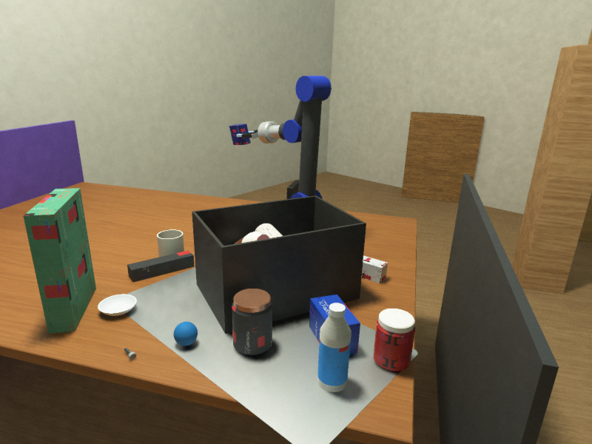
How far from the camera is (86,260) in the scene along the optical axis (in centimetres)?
108.2

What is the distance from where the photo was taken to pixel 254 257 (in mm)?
951

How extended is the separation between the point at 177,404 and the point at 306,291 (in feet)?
2.844

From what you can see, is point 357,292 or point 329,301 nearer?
point 329,301

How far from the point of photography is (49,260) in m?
0.908

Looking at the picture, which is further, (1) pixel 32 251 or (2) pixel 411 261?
(2) pixel 411 261

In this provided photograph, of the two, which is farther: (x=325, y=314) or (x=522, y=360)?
(x=325, y=314)

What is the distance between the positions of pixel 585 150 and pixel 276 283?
199.4 cm

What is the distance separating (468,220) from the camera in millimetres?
1418

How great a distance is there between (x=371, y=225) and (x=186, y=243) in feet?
2.352

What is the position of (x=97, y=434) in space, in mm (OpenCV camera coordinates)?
(-680, 728, 1439)

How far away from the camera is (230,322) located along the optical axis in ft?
3.208

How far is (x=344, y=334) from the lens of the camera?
30.63 inches

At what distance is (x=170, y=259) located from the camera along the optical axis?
1255mm

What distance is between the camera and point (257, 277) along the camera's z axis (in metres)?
0.972

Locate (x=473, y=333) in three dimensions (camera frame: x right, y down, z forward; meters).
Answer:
(0.463, 0.290, 1.095)

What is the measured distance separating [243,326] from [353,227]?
1.213 feet
